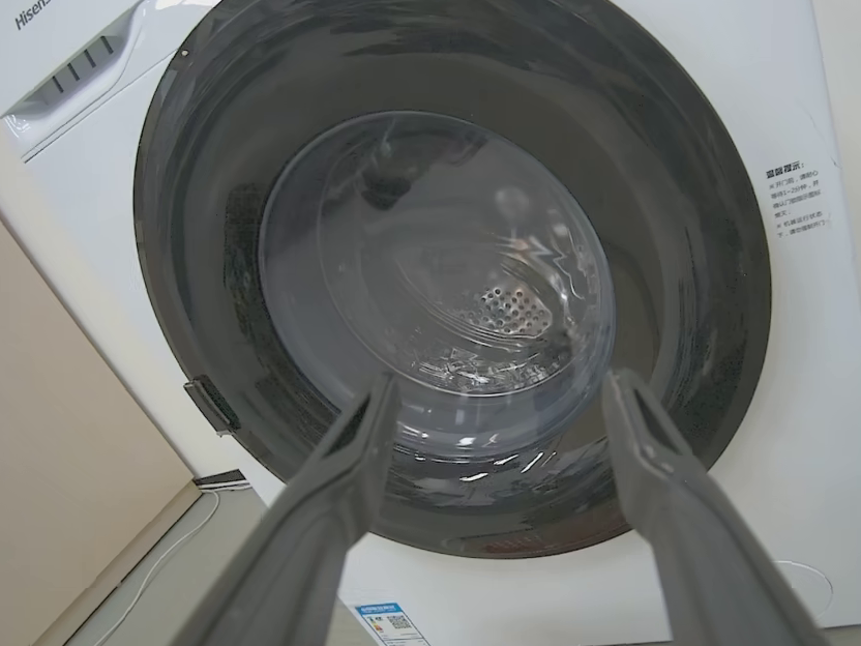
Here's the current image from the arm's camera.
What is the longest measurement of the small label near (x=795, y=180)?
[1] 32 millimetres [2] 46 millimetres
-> 2
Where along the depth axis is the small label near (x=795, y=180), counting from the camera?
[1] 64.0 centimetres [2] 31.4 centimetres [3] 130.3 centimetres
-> 2
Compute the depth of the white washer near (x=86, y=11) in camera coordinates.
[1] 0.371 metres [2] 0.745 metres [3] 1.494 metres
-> 1
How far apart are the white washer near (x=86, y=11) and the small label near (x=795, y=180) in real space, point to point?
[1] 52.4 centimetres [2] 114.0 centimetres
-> 1
